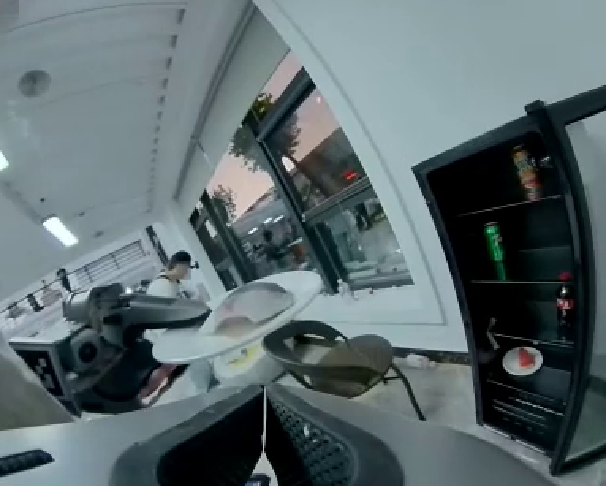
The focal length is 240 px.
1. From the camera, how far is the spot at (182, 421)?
Approximately 62 mm.
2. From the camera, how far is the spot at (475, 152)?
Approximately 499 mm.
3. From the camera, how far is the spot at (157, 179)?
Approximately 3476 mm.
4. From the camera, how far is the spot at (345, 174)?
Approximately 1606 mm.
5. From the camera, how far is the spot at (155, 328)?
Approximately 196 mm.
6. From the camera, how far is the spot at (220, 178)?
Approximately 2657 mm.
